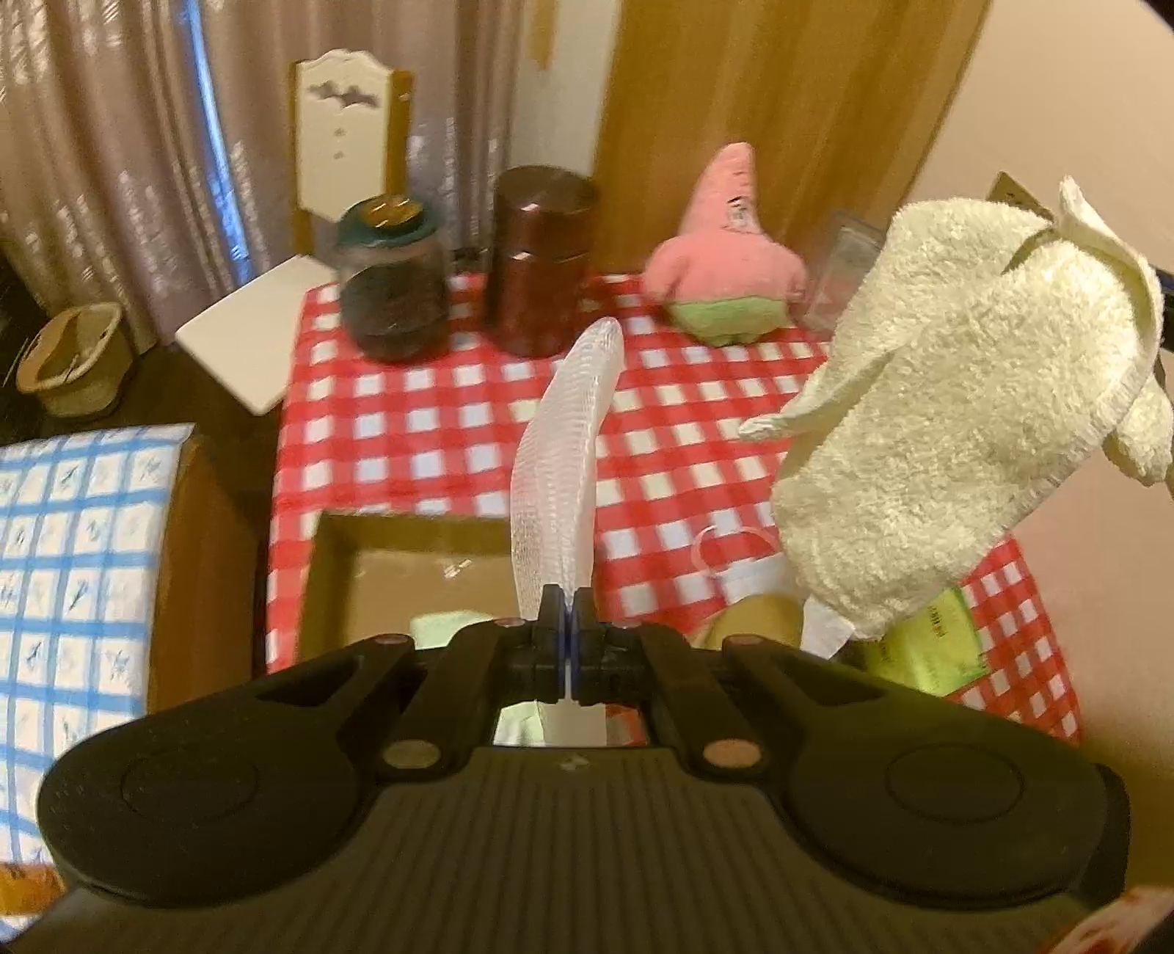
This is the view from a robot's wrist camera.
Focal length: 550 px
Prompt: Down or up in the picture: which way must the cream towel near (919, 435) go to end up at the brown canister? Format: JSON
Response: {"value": "up"}

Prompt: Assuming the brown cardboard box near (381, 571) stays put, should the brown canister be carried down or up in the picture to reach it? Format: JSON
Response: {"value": "down"}

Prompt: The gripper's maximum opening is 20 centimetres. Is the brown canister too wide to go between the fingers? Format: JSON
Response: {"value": false}

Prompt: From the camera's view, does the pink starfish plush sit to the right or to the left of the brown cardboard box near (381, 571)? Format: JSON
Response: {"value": "right"}

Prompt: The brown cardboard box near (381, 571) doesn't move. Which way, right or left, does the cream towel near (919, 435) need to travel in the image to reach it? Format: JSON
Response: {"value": "left"}

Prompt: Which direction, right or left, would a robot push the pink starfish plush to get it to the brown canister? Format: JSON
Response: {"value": "left"}

